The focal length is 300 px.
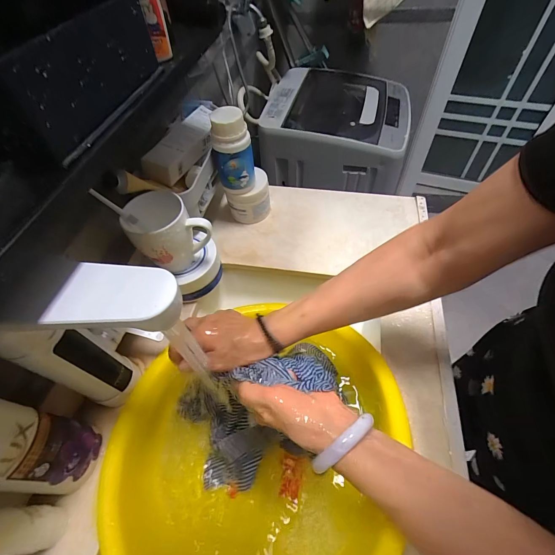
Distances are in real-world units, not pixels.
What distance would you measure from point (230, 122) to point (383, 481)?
467 mm

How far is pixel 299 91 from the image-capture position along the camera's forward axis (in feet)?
3.05

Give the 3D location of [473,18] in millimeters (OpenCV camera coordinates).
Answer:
(676, -893, 1022)

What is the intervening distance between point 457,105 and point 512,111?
0.948 feet

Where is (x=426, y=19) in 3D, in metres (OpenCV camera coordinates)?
(0.545, -0.946, 1.089)

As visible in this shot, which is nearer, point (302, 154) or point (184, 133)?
point (184, 133)

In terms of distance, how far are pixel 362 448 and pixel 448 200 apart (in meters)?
1.90

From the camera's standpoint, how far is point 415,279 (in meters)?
0.29

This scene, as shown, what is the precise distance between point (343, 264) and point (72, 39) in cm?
43.5

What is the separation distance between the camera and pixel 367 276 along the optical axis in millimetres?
311

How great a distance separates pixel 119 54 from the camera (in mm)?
241

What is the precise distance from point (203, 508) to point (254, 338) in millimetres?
248

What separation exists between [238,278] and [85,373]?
0.29m

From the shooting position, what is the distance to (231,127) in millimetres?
447

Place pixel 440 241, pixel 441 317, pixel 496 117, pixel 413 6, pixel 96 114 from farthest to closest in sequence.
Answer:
pixel 496 117
pixel 413 6
pixel 441 317
pixel 440 241
pixel 96 114

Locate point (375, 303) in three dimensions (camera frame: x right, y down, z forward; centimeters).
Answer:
(10.2, 2.8, 31.0)

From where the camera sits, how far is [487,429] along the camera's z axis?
14.24 inches

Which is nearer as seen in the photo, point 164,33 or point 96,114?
point 96,114

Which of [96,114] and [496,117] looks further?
[496,117]

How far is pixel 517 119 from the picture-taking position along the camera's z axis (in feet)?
4.70

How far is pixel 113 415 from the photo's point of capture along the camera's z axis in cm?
40.4

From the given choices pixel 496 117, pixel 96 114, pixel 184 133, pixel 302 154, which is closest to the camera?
pixel 96 114

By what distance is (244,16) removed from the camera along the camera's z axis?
0.75 metres
